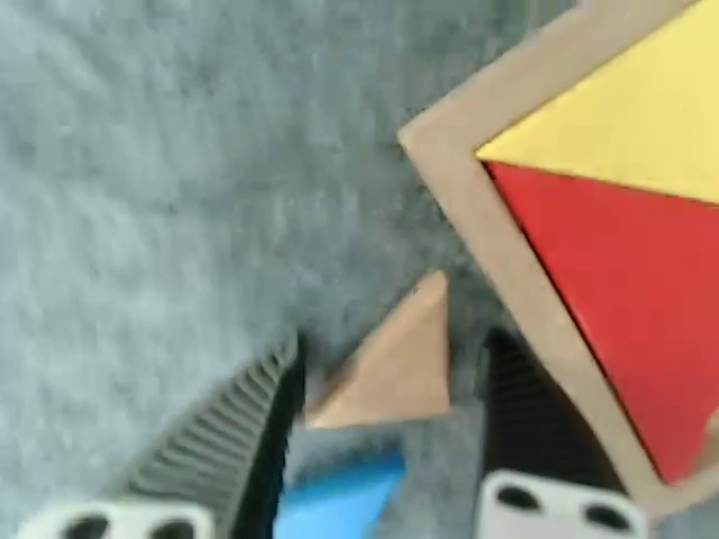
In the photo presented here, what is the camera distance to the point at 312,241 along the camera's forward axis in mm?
109

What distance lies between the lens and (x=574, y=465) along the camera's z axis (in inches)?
3.19

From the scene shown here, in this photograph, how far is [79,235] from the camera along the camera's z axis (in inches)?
4.16

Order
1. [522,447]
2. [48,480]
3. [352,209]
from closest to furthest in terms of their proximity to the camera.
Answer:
[522,447] → [352,209] → [48,480]

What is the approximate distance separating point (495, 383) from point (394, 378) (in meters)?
0.024

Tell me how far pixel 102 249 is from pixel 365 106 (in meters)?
0.062

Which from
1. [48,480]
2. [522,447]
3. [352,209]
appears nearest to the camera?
[522,447]

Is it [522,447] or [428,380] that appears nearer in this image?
[522,447]

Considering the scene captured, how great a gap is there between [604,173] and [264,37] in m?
0.068

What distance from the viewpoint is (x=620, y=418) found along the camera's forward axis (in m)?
0.121

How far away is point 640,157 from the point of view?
9.4cm

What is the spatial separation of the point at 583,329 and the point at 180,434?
0.274 feet

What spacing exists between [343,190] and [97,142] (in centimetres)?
4.9

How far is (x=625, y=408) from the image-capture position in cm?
12.0

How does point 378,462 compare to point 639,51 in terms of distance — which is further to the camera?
point 378,462

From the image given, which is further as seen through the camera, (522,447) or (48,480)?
(48,480)

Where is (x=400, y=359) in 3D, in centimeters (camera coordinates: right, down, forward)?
(0.9, 2.0, 11.3)

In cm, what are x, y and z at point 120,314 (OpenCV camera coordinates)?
(-5.3, 1.0, 11.3)

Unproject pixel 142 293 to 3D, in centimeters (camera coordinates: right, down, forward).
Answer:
(-4.7, 0.5, 11.1)

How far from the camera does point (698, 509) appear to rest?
0.479 ft

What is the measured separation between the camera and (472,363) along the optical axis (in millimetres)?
122

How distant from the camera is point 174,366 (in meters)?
0.119

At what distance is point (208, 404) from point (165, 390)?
32 mm
